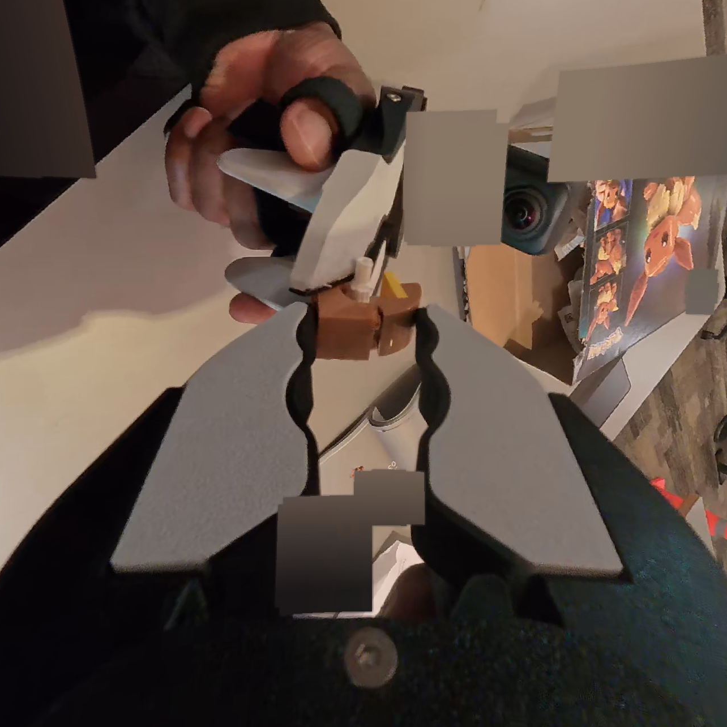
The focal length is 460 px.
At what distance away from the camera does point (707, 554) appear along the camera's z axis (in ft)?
0.22

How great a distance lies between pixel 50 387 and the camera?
0.981 ft

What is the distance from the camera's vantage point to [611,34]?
441 mm

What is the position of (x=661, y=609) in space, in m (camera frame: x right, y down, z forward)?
(0.038, 0.031, 0.060)

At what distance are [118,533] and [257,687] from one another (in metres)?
0.03

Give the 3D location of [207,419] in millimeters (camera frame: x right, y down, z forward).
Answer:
(-29, 10, 86)

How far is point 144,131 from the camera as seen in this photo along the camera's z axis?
271 mm

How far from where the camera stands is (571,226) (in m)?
0.46

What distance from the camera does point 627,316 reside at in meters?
0.50

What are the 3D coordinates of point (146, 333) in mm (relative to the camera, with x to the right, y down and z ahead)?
(-150, -23, 318)

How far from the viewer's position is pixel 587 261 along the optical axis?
0.42 metres

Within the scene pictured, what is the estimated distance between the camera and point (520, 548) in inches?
2.60

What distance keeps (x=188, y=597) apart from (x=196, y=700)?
15mm

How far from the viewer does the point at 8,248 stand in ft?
0.86
